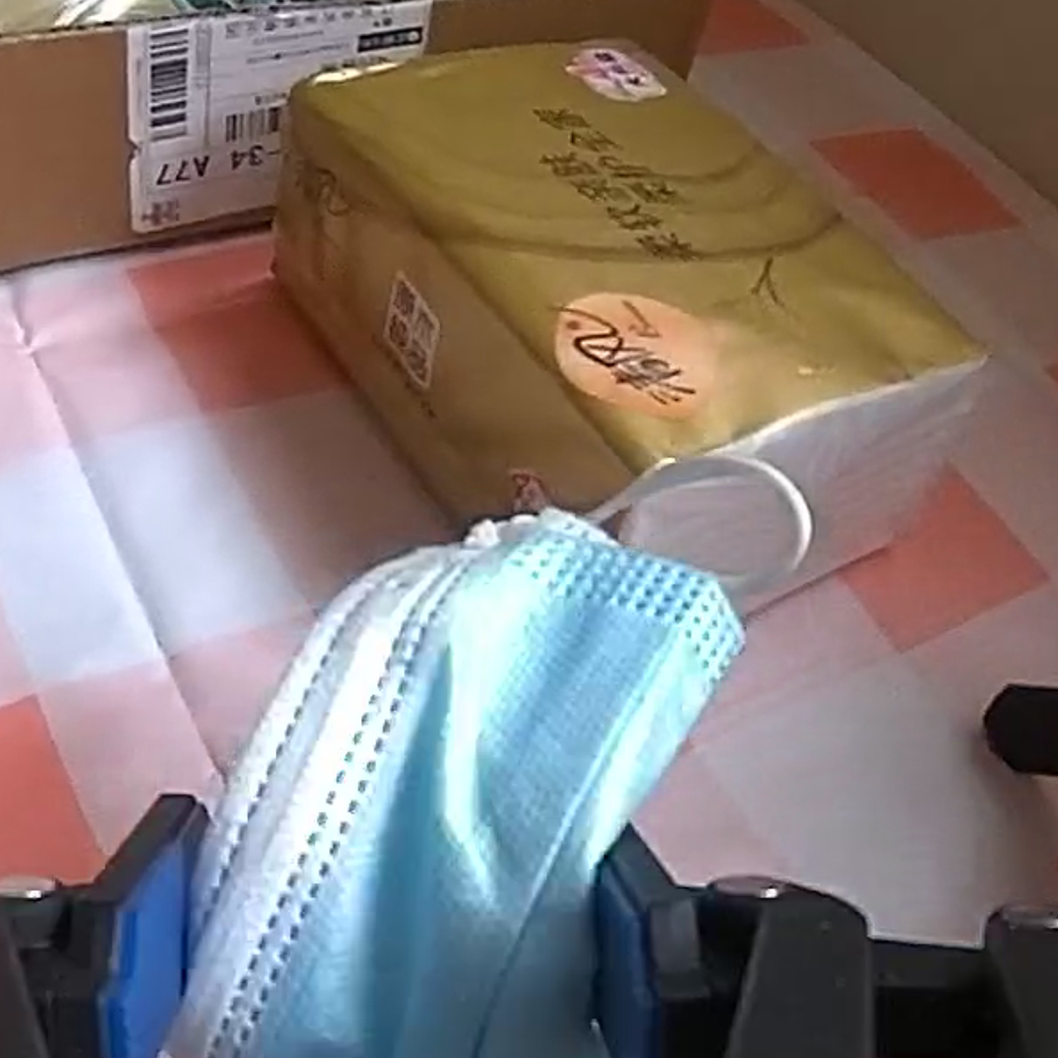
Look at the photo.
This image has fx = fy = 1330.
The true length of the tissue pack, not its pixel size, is sixteen centimetres.
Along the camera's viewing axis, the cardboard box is twenty-nine centimetres out.
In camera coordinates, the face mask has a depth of thirteen centimetres.
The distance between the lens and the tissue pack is twenty-four centimetres.
